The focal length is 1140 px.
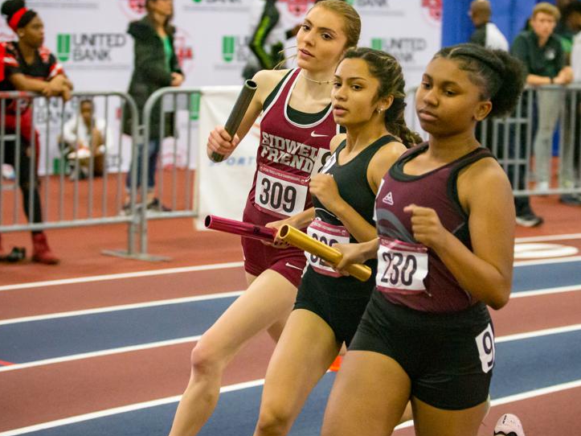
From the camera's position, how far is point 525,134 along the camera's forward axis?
13.1 metres

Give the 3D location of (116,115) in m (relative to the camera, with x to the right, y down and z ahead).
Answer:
(-2.44, -1.44, 16.22)

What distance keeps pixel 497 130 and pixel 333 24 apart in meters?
7.99

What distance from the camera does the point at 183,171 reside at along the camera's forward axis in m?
15.3

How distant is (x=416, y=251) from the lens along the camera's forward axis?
12.9ft

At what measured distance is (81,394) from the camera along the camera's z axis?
21.6 feet

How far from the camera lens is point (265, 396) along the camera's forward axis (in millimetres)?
4351

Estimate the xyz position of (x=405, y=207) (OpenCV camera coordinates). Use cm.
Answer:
(39, -3, 390)

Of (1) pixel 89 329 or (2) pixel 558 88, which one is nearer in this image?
(1) pixel 89 329

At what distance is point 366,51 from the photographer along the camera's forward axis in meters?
4.64

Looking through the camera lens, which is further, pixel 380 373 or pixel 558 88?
pixel 558 88

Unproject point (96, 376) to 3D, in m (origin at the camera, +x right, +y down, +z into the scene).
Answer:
(-1.17, 0.95, 6.93)

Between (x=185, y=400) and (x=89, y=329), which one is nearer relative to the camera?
(x=185, y=400)

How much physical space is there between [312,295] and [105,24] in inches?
465

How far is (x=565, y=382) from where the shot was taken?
701 centimetres

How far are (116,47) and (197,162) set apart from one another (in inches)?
234

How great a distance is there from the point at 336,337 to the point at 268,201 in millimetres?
919

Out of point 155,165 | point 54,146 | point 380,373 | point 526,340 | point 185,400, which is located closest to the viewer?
point 380,373

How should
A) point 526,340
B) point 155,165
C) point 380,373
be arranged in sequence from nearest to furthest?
point 380,373, point 526,340, point 155,165

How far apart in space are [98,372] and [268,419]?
2.94 m

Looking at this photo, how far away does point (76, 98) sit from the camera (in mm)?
10887

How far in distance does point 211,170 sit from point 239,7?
252 inches

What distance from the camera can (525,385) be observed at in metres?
6.91
